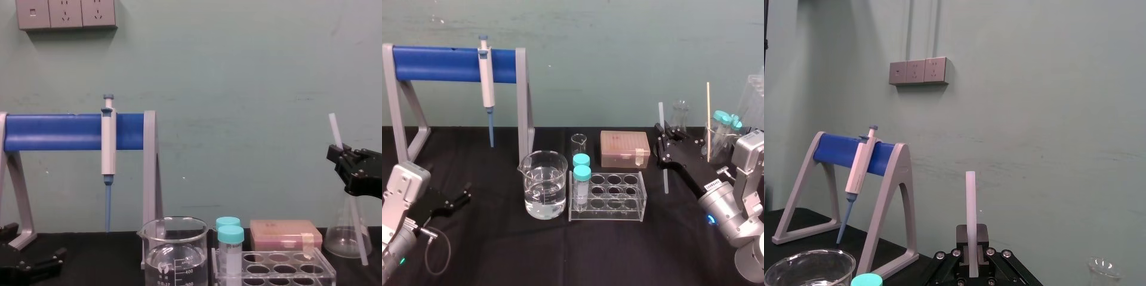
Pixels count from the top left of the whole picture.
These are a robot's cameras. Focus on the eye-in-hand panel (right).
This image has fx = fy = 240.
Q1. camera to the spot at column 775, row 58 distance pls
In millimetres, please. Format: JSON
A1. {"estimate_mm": 1442}

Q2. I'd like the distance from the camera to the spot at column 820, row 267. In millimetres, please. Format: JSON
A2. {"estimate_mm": 318}

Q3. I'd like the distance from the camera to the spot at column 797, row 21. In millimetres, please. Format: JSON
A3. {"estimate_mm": 1329}

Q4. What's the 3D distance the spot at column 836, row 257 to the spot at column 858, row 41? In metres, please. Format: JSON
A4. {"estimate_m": 1.032}

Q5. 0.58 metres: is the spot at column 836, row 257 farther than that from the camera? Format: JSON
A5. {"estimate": false}

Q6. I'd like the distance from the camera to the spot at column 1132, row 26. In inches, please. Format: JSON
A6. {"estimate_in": 23.1}

